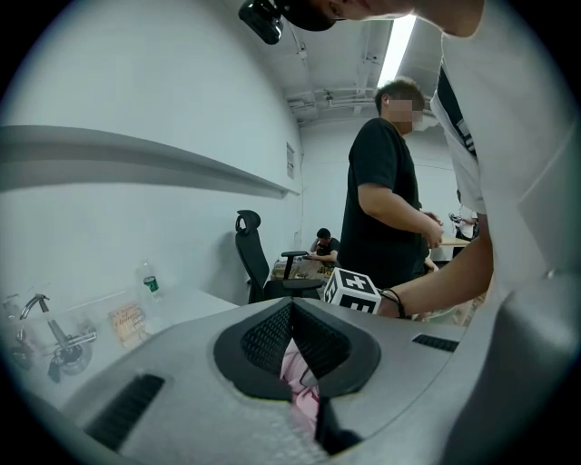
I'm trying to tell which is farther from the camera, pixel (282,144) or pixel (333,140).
pixel (333,140)
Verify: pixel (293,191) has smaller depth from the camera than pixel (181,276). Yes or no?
No.
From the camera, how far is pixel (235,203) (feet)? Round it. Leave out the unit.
4
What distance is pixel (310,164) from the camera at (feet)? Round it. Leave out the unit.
8
